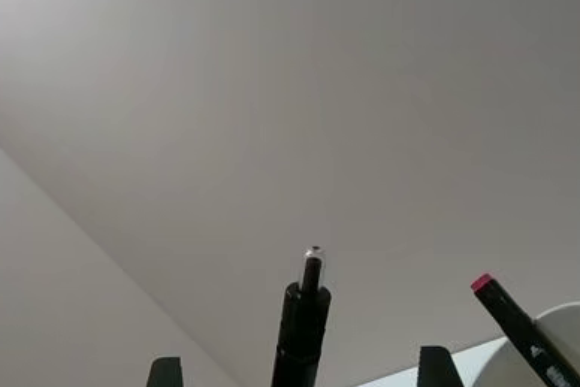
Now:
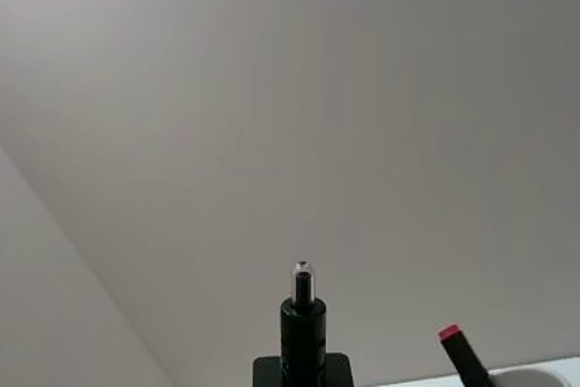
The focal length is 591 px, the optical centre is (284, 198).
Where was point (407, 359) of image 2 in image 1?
[465, 324]
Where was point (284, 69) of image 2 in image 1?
[282, 56]
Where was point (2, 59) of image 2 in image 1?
[23, 105]
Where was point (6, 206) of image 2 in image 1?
[54, 245]
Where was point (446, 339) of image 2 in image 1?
[479, 291]
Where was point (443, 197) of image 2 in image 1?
[464, 152]
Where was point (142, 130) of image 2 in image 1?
[163, 146]
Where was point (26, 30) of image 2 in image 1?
[38, 73]
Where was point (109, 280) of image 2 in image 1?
[165, 298]
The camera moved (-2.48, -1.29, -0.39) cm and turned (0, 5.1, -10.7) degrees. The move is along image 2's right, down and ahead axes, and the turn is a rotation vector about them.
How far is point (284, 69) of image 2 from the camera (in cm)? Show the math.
In image 1: (282, 56)
Lens distortion: small
Without the rotation = (282, 56) rotated by (0, -5.1, 10.7) degrees = (256, 53)
Disparity in x = 256 - 284 = -28 px
Pixels from centre = 256 - 284 = -28 px
Depth = (focal length * move right - pixels from centre * move ahead) / disparity = (591 * (-2.48) - (-28) * (-0.39)) / (-28) = (-1465.68 - 10.92) / (-28) = -1476.6 / (-28) = 52.7 cm
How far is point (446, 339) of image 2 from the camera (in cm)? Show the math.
In image 1: (479, 291)
Lens distortion: small
Without the rotation = (479, 291) rotated by (0, -5.1, 10.7) degrees = (403, 318)
Disparity in x = 403 - 446 = -43 px
Pixels from centre = 403 - 284 = 119 px
Depth = (focal length * move right - pixels from centre * move ahead) / disparity = (591 * (-2.48) - 119 * (-0.39)) / (-43) = (-1465.68 - (-46.41)) / (-43) = -1419.27 / (-43) = 33.0 cm
